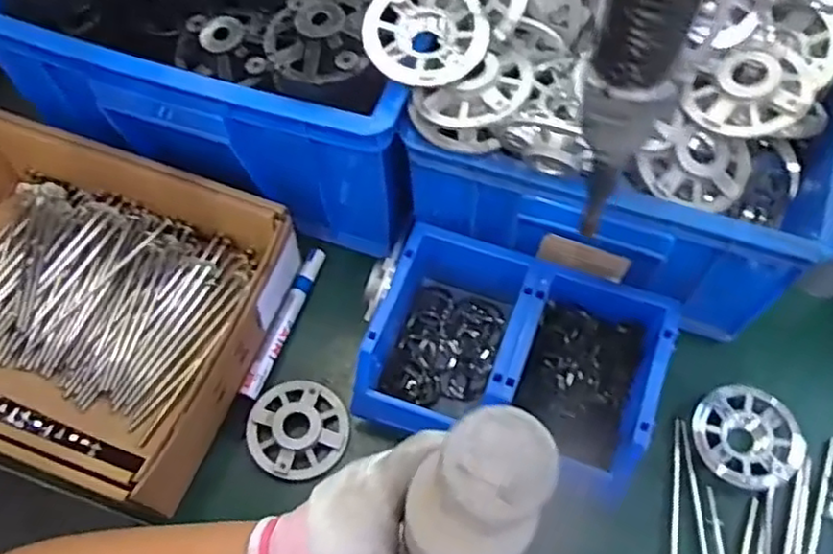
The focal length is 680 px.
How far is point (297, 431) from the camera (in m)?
0.53
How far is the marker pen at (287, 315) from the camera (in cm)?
57.4
